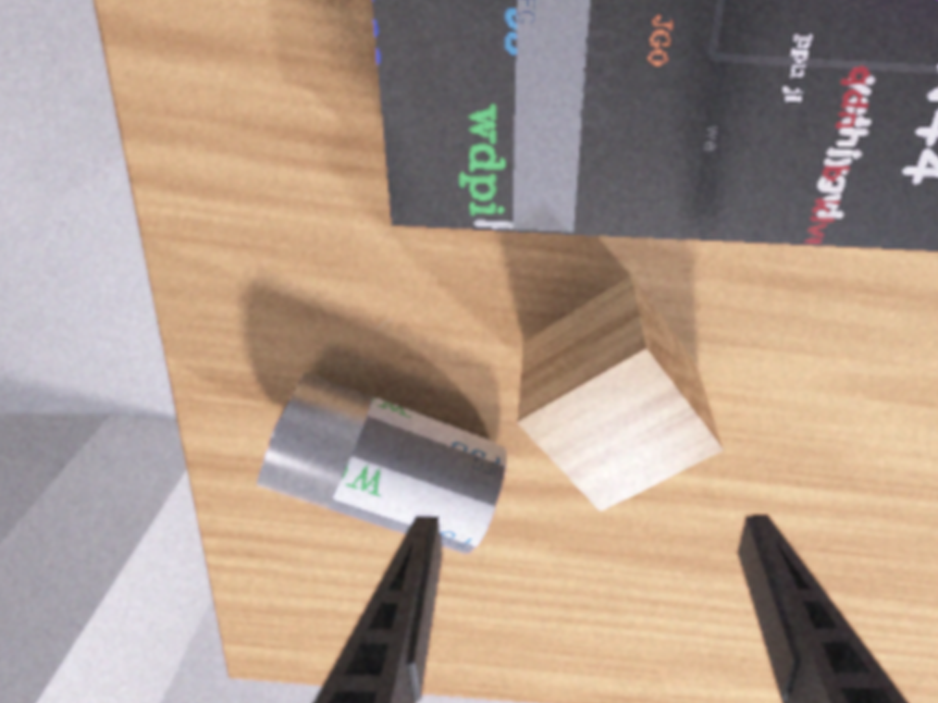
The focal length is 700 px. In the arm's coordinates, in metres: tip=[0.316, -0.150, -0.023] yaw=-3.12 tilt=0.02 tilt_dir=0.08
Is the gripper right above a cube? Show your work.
Cube: pixel (614, 397)
Spot straight below the gripper: (585, 433)
Error right in the image: about 0.006 m
Error up in the image: about 0.011 m
Image right, in the arm's axes = (cos(yaw), sin(yaw)) = (cos(-3.12), sin(-3.12)) = (-1.000, -0.022)
Image up, in the arm's axes = (-sin(yaw), cos(yaw)) = (0.022, -1.000)
Move = error right * image right + error up * image up = 0.006 * (-1.000, -0.022) + 0.011 * (0.022, -1.000) = (-0.006, -0.011) m
Goal = tip + move = (0.316, -0.150) + (-0.006, -0.011) = (0.310, -0.161) m
Distance to move = sqrt((-0.006)^2 + (-0.011)^2) = 0.013 m
Lined up (within 0.02 m)? 0.013 < 0.02, so yes
